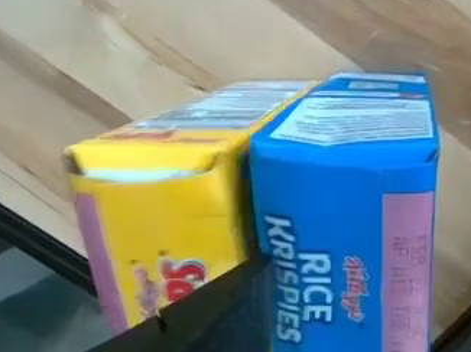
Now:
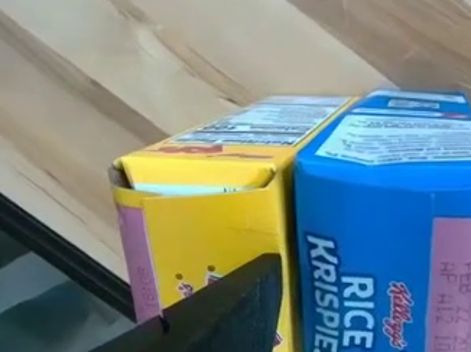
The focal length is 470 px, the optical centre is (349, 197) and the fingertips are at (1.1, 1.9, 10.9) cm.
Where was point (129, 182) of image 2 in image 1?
[80, 169]
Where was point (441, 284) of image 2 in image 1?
[394, 258]
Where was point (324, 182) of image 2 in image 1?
[279, 163]
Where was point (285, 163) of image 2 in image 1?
[238, 146]
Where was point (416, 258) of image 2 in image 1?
[369, 234]
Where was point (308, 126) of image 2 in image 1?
[264, 110]
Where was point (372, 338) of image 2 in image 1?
[331, 311]
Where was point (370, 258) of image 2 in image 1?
[325, 235]
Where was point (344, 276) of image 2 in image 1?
[301, 253]
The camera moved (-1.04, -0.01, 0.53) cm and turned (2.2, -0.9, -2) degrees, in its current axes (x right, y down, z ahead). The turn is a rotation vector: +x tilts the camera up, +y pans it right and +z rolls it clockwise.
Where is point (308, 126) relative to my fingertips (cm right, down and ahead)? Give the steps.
Match in image 1: (264, 110)
Lens distortion: small
Without the rotation = (264, 110) rotated by (-2.2, 0.9, 2) degrees = (275, 126)
Shift in x = 275 - 308 = -33 px
Pixels from centre = 275 - 349 = -74 px
Depth = (focal length * move right - pixels from centre * move ahead) / shift = (470 * (-1.04) - (-74) * 0.53) / (-33) = (-488.8 - (-39.22)) / (-33) = -449.58 / (-33) = 13.6 cm
Right of the camera = (x - centre x) * depth / focal length = (308 - 349) * 13.6 / 470 = -1.2 cm
Down from the camera = (y - centre y) * depth / focal length = (126 - 197) * 13.6 / 470 = -2.1 cm
Offset = (right, down, depth) - fingertips = (-1.2, -2.1, 13.6) - (1.1, 1.9, 10.9) = (-2.3, -4.0, 2.7) cm
Would the fingertips close on that exact spot? no
